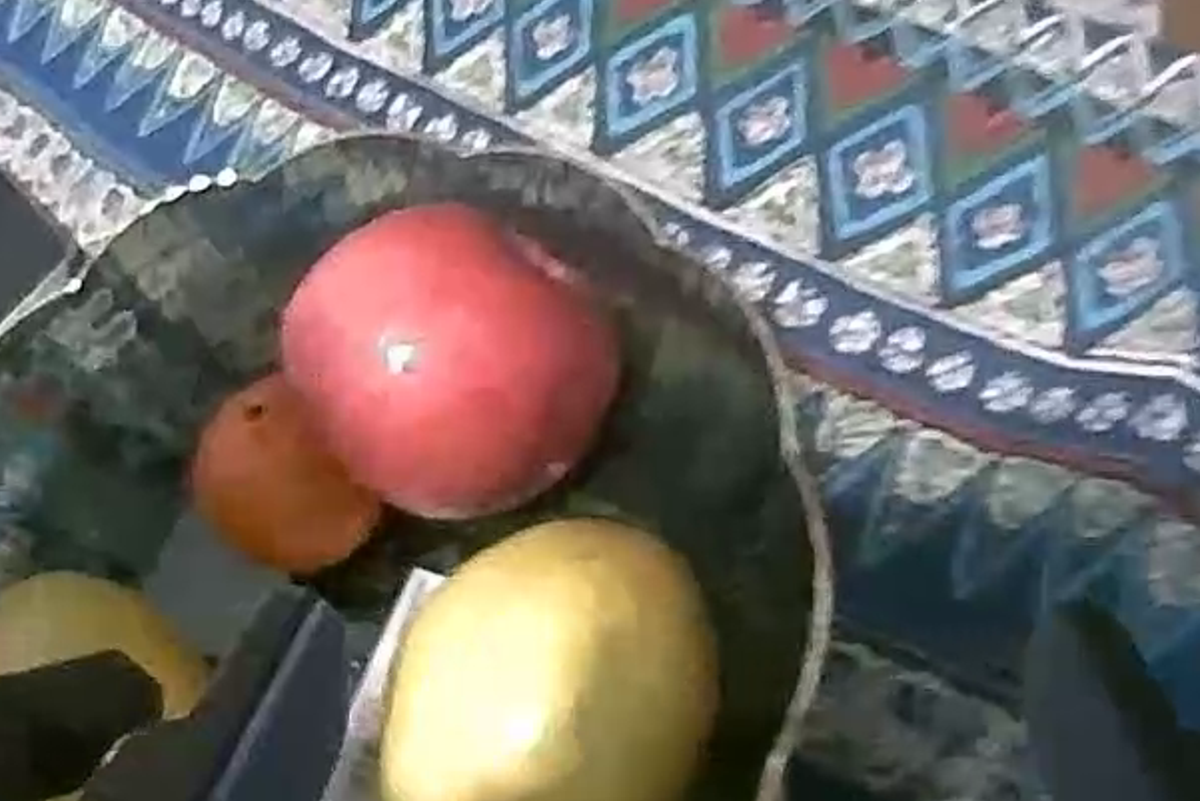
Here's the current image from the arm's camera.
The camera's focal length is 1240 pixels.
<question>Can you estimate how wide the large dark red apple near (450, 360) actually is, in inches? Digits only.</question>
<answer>2.8</answer>
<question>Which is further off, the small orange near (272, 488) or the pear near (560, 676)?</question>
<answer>small orange</answer>
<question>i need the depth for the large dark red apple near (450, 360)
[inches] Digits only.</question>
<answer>9.9</answer>
